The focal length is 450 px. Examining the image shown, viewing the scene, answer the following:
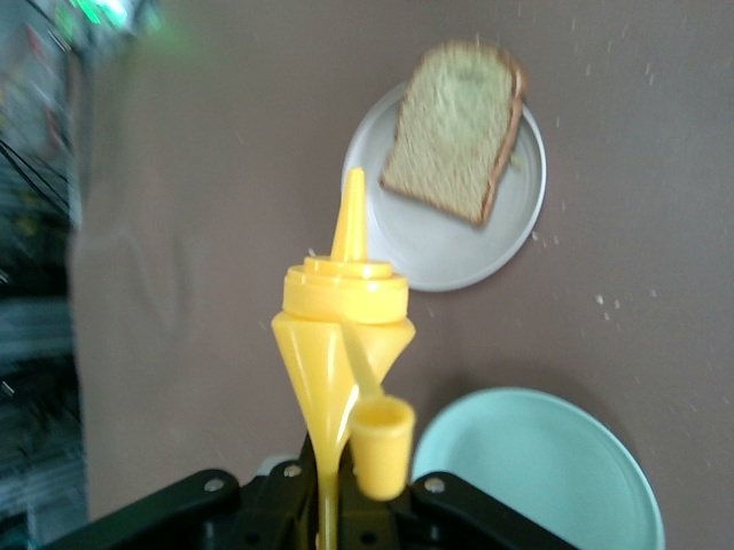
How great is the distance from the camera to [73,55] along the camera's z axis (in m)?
0.773

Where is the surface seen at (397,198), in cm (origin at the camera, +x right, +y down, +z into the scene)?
(2.7, -7.9, 44.9)

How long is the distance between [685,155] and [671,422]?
20.3 centimetres

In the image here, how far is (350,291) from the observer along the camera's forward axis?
0.137m

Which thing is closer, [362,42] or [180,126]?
[362,42]

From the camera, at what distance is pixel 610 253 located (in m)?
0.357

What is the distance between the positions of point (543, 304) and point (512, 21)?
0.846ft

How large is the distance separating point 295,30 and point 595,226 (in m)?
0.408

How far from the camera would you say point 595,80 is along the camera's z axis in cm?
36.6

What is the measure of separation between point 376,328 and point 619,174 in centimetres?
31.1

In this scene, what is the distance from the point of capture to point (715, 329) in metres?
0.322

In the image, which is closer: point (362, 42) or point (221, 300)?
point (362, 42)

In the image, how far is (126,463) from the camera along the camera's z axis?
68.0 centimetres

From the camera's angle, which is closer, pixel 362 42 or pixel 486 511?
pixel 486 511

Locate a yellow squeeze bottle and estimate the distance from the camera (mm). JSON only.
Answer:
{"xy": [341, 345], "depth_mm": 134}

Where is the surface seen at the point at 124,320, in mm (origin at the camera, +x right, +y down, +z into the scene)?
(-384, 67, 687)

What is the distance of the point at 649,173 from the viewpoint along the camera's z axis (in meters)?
0.345

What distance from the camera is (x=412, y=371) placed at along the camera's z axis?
0.440 m
